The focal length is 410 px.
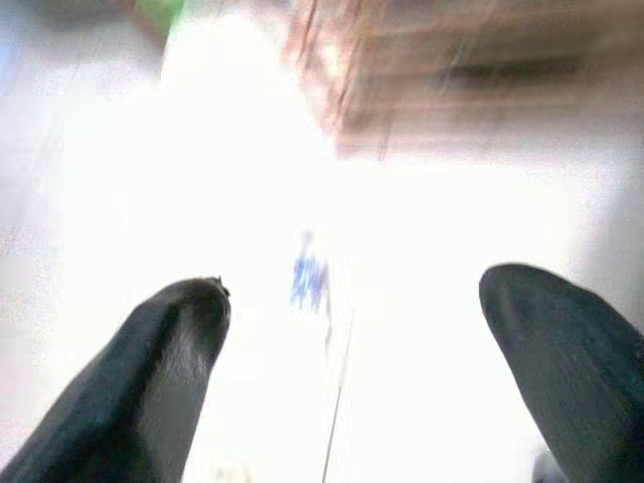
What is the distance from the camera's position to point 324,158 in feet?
2.617

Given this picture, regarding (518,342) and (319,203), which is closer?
(518,342)

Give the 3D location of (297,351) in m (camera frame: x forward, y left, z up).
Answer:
(0.681, 0.048, -0.183)

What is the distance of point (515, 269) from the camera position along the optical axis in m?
0.093

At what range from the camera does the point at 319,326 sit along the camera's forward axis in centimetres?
68.3

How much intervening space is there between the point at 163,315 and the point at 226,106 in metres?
0.941

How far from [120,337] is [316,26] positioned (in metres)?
0.651

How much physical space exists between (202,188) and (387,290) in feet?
1.524

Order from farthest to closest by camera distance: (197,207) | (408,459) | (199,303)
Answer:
(197,207)
(408,459)
(199,303)

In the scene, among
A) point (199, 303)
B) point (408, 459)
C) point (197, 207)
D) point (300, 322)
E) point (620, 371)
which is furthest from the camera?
point (197, 207)

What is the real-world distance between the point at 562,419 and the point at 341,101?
0.722m

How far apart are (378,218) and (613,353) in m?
0.659

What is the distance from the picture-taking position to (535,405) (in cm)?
8.0

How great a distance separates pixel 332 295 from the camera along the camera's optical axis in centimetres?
69.4

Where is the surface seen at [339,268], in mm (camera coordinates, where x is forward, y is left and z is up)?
(707, -23, -46)

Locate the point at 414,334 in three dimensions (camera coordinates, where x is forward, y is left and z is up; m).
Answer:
(0.626, -0.135, -0.142)

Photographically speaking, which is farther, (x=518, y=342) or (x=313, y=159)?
(x=313, y=159)

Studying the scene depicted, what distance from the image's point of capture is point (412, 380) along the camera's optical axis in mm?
604

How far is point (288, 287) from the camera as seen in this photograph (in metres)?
0.725

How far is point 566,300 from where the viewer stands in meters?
0.074

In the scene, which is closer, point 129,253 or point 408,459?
point 408,459

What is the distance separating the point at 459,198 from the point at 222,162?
0.498 m

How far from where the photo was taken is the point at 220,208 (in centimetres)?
84.2
